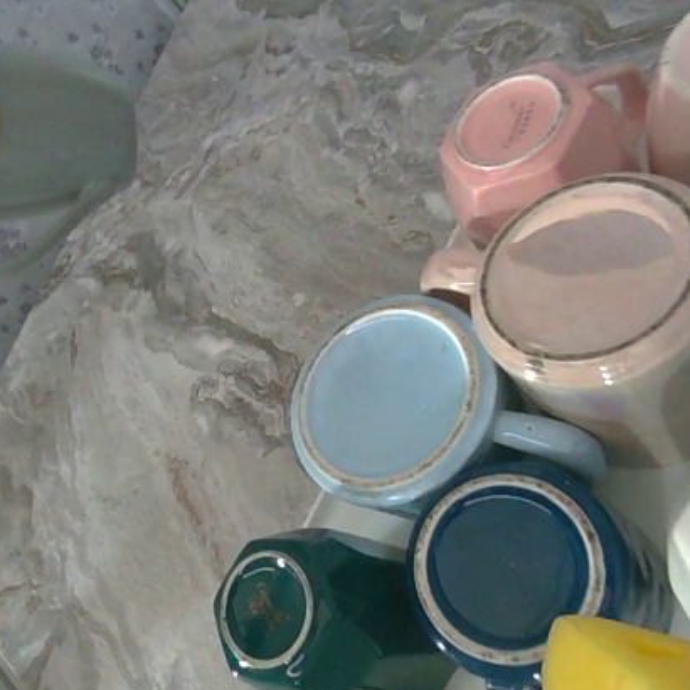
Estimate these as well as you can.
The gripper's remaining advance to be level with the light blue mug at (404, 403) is 7.8 inches.
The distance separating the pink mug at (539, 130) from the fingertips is 10.0 inches.
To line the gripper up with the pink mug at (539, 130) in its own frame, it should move 4.6 inches right and 2.3 inches up.
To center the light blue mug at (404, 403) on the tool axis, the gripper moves 2.6 inches right and 2.1 inches down.
